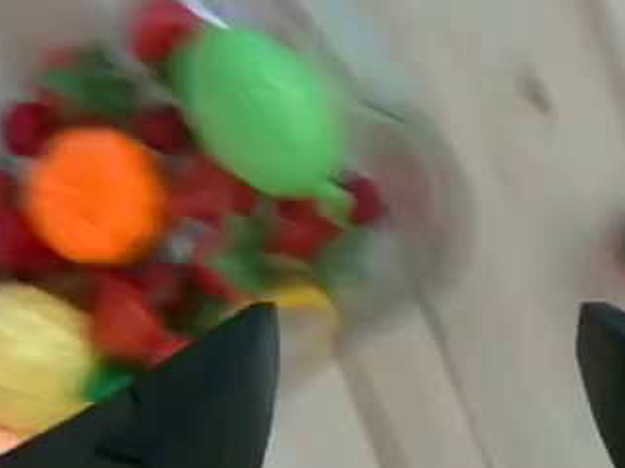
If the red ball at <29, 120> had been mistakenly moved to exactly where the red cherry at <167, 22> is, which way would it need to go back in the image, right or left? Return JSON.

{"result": "left"}

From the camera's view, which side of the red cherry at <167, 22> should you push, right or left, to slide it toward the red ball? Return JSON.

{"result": "right"}

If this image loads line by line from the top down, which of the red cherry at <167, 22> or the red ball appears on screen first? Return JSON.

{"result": "the red cherry"}

